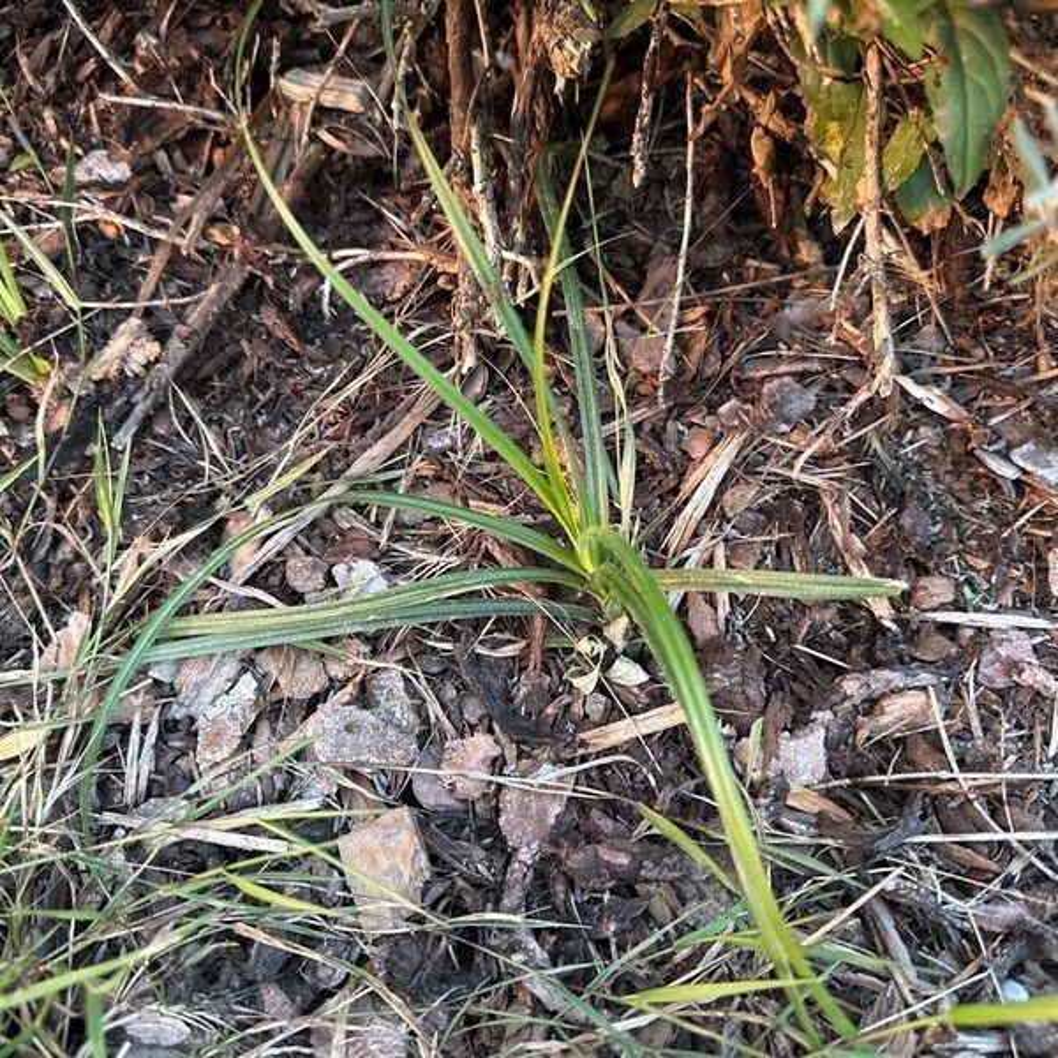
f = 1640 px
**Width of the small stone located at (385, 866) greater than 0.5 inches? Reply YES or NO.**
YES

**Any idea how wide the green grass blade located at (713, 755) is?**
Maybe 0.3 inches.

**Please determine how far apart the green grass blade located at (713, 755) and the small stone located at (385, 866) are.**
That's roughly 5.3 inches.

